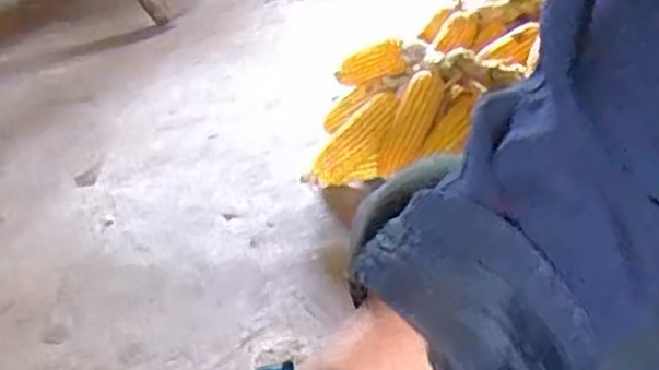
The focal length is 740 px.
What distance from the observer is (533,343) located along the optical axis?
25.9 cm

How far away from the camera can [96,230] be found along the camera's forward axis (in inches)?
45.01

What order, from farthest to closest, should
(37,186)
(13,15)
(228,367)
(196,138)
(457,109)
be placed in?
(13,15), (196,138), (37,186), (457,109), (228,367)

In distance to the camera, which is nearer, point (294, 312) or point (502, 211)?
point (502, 211)

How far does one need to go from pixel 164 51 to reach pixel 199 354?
3.373 feet

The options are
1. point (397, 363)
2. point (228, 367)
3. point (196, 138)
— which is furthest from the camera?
point (196, 138)

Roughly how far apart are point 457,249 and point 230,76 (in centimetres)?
138.6

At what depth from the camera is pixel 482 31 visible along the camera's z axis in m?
1.288

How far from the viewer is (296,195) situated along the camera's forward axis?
113.6cm

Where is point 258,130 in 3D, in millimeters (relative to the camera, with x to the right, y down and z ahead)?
(-125, -98, 1339)

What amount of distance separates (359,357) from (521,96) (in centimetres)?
13.1

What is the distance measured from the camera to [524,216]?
26.9cm

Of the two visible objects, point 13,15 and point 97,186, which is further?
point 13,15

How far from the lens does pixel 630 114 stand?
0.250m

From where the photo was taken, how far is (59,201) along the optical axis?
1213mm

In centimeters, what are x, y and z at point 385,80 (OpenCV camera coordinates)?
(8.4, -15.8, 110.9)

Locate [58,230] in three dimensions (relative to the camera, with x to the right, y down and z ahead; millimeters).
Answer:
(-400, 67, 1148)

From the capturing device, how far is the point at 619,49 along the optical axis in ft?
0.823

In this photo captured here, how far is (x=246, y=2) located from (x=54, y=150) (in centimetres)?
88.9

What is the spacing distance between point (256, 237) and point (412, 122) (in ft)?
0.903

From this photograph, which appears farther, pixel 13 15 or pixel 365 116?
pixel 13 15

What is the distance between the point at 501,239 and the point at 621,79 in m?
0.071

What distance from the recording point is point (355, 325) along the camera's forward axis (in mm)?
267
